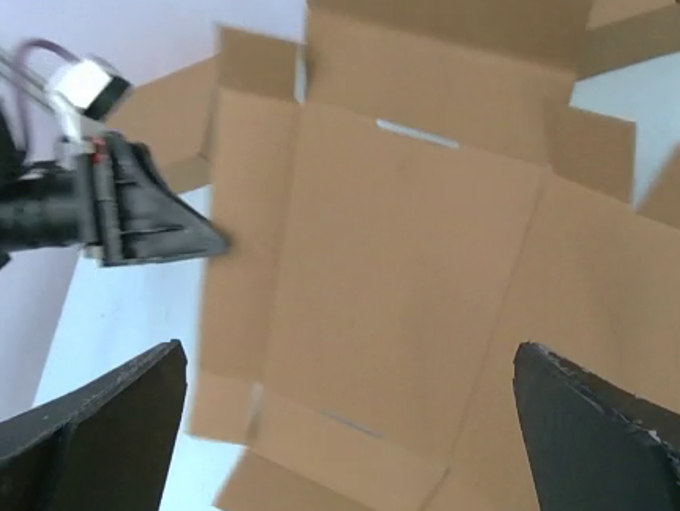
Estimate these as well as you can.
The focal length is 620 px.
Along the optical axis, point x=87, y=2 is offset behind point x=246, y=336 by 36 cm.
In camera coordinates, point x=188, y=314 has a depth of 81 cm.
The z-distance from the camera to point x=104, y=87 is 47 cm.
